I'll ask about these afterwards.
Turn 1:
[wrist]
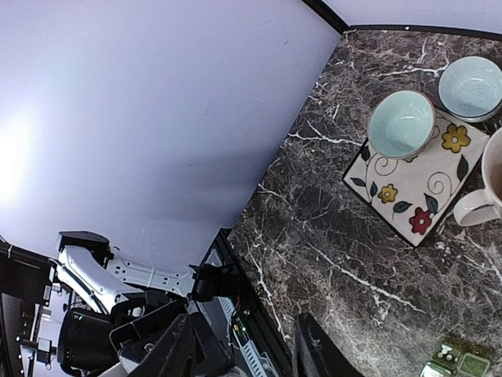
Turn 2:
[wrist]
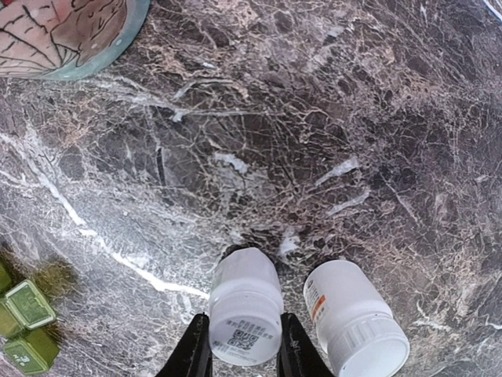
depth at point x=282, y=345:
0.07 meters
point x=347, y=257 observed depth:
0.13 meters
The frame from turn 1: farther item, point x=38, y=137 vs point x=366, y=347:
Point x=38, y=137
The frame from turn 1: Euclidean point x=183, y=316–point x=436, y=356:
0.37 meters
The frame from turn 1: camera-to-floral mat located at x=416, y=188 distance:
0.36 meters
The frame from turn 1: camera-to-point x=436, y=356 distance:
0.25 meters
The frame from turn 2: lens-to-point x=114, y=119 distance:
0.11 meters
